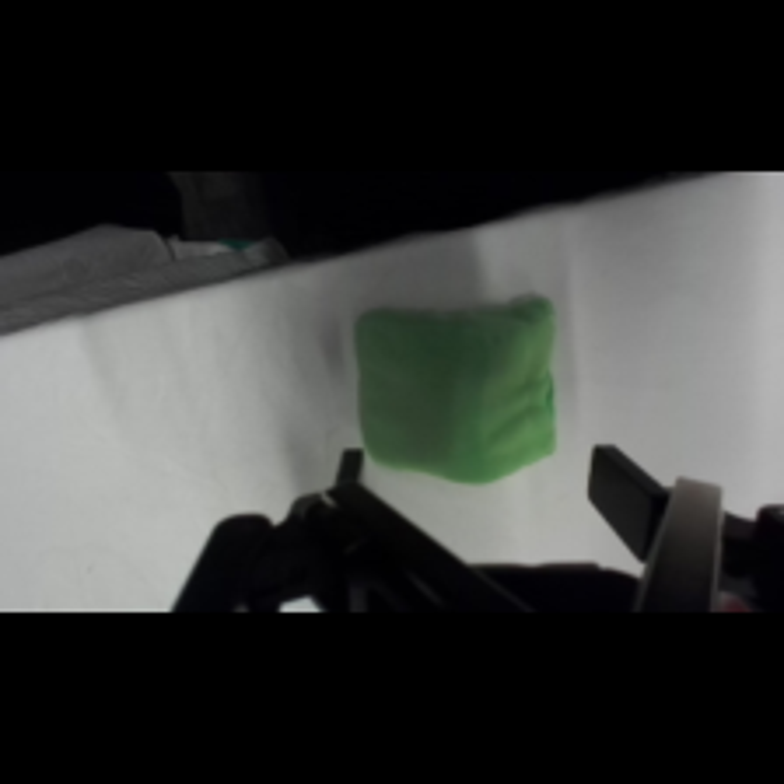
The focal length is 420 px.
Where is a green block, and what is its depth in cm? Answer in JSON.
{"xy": [467, 397], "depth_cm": 18.6}
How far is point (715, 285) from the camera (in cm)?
20.9
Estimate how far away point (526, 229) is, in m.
0.202
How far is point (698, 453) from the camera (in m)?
0.230
